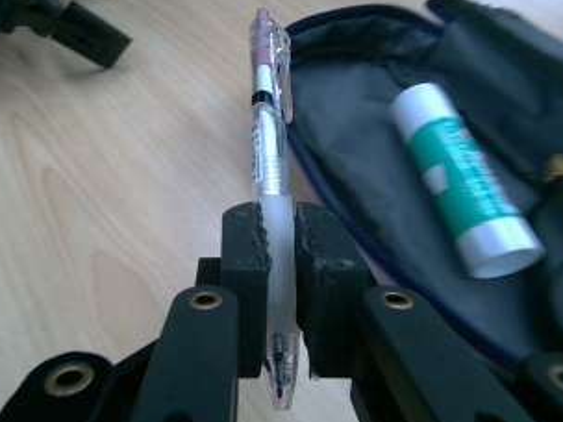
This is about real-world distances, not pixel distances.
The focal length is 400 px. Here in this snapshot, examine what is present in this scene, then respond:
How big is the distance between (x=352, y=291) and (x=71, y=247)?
0.140 metres

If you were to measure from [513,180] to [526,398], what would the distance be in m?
0.170

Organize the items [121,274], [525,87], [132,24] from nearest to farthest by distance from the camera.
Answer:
[121,274]
[525,87]
[132,24]

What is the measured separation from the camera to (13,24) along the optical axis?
193mm

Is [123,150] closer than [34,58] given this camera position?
Yes

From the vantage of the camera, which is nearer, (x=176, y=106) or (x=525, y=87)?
(x=525, y=87)

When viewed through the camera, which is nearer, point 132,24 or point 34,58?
point 34,58

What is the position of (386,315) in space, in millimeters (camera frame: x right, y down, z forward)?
(17, 17, 68)

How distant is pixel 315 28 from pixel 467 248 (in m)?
0.135

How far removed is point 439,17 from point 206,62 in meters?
0.138

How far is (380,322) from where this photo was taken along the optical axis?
6.6cm

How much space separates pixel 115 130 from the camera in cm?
21.1

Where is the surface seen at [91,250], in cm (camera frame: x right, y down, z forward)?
(-8.3, 1.7, 16.8)

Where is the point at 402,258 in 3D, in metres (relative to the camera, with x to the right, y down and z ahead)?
(0.049, 0.019, 0.170)

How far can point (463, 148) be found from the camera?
18.5cm

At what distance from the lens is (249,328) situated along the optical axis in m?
0.077

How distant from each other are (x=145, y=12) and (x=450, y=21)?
20.1cm

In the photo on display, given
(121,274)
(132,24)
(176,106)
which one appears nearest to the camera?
(121,274)

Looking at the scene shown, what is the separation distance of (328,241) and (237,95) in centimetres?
17.3

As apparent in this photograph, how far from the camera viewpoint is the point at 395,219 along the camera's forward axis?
0.597ft

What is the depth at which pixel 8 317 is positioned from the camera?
148mm

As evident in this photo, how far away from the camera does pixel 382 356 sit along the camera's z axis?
64 millimetres

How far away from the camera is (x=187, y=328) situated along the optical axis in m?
0.062
